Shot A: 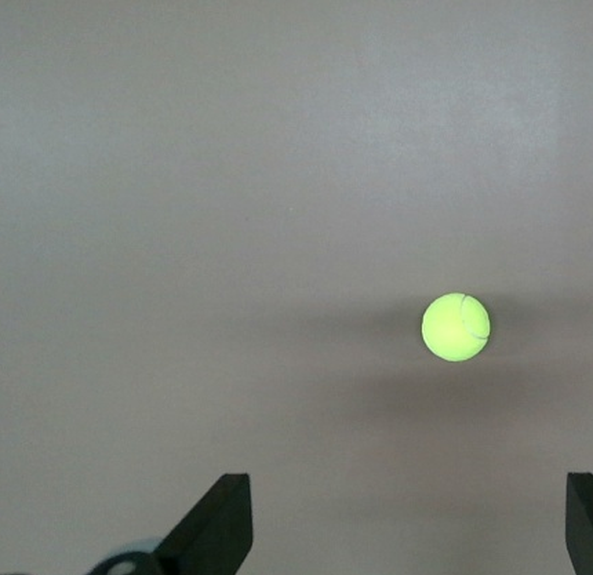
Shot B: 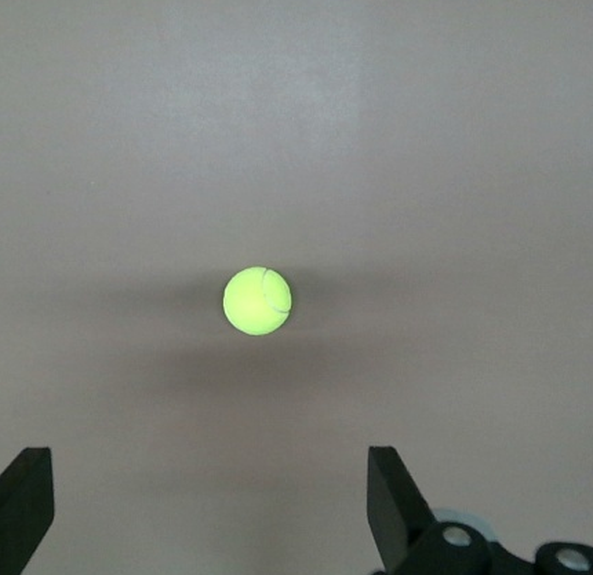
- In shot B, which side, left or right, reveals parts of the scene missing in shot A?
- Right.
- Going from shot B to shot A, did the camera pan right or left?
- Left.
